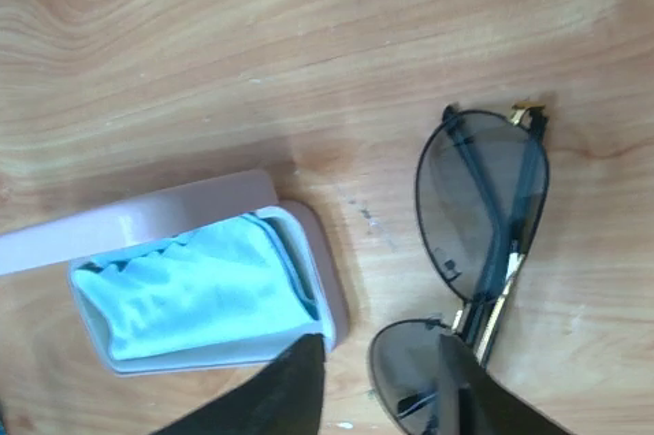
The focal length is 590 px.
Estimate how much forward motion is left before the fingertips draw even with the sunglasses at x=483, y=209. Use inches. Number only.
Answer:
3.0
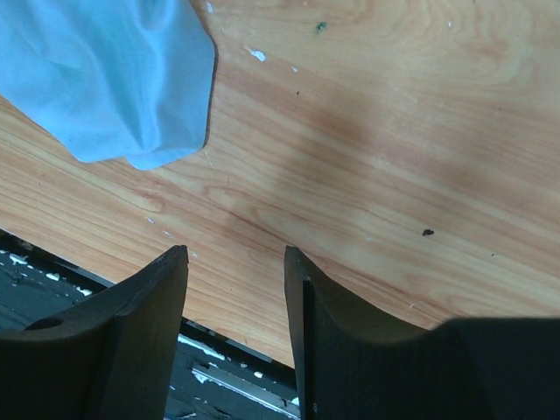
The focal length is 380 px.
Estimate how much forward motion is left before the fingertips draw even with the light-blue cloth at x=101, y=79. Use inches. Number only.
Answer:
2.7
